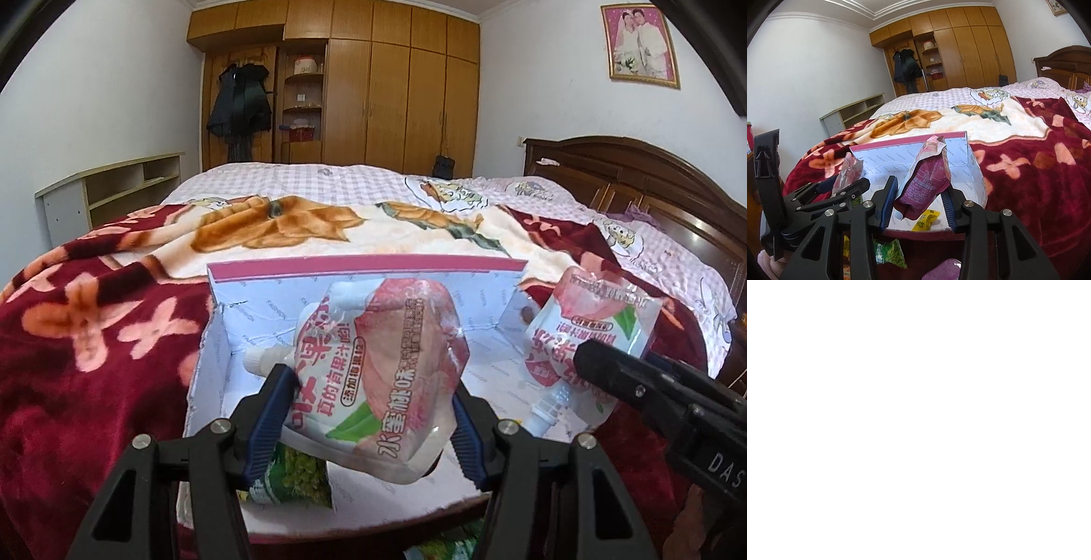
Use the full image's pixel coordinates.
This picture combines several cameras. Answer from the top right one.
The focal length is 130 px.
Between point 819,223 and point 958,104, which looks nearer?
point 819,223

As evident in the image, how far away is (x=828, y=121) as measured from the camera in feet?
4.373

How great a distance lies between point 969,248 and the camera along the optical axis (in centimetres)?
4.4

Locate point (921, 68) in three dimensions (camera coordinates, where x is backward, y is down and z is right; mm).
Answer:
(-2896, -1888, 58)

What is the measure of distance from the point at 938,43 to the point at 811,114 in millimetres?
2611

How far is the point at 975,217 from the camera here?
0.064 m

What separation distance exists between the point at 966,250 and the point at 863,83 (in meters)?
2.672

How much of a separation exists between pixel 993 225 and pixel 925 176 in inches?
2.24

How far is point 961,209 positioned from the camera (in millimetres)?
75

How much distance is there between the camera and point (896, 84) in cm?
329.3

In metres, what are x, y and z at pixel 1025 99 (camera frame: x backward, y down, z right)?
(-0.503, -0.240, 0.566)

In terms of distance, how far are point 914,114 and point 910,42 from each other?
303.5 centimetres

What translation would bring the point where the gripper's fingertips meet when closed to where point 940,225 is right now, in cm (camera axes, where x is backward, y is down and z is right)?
(-4.5, 8.7, 3.2)

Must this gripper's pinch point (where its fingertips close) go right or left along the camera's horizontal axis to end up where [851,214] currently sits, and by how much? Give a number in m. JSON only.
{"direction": "left", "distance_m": 0.042}

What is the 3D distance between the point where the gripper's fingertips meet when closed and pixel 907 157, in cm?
16.2

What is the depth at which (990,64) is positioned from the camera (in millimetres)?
2076

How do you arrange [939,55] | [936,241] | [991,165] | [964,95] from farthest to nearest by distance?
[939,55], [964,95], [991,165], [936,241]

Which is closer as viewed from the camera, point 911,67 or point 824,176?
point 824,176

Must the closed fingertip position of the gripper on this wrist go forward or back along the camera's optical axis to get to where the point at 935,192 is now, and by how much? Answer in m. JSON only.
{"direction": "back", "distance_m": 0.039}

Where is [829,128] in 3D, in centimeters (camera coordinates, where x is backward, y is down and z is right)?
(-137.8, -20.1, -112.1)

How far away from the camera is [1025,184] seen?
0.158 meters

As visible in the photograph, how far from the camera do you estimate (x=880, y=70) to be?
2.737 meters

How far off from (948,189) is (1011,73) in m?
3.147

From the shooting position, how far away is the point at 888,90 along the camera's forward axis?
307.4cm

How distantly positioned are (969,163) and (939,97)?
741 mm

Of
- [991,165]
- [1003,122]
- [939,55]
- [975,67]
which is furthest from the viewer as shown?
[939,55]

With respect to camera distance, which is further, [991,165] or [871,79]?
[871,79]
